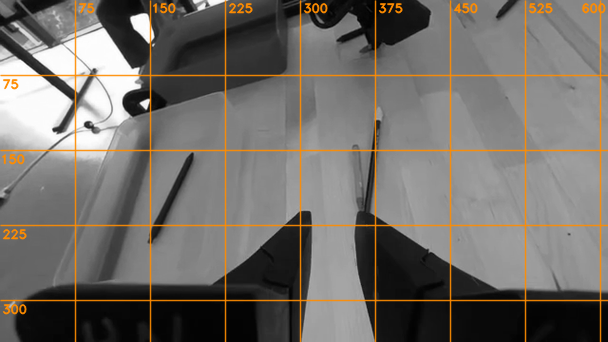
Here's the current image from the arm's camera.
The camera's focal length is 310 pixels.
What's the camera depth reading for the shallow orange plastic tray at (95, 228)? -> 395 millimetres
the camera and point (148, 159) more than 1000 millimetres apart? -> No
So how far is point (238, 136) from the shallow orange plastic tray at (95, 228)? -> 220 millimetres
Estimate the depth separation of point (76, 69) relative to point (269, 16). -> 2524 millimetres
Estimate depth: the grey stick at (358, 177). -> 365 millimetres
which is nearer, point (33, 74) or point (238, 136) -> Point (238, 136)
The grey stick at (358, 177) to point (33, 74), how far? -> 4388 millimetres
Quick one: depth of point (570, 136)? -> 319 millimetres
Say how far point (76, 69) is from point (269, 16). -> 3500 millimetres
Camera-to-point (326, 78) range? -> 487 millimetres
